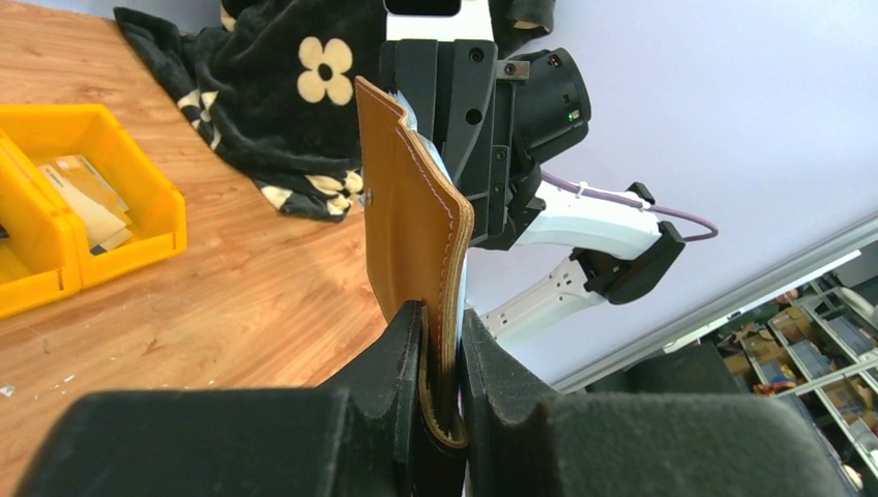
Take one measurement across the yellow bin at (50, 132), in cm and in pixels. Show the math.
Actual size ≈ 18.7 cm
Edges: (51, 104), (146, 265)
Apparent size = √((146 − 51)² + (265 − 104)²) = 187 px
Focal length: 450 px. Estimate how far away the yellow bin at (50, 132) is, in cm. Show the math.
Distance from the camera = focal length × actual size ÷ apparent size = 450 × 18.7 ÷ 187 = 45.0 cm
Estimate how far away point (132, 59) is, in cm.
67.7
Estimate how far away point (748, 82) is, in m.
0.706
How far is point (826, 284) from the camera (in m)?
5.151
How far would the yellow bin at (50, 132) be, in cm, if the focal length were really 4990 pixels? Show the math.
Distance from the camera = focal length × actual size ÷ apparent size = 4990 × 18.7 ÷ 187 = 499.0 cm
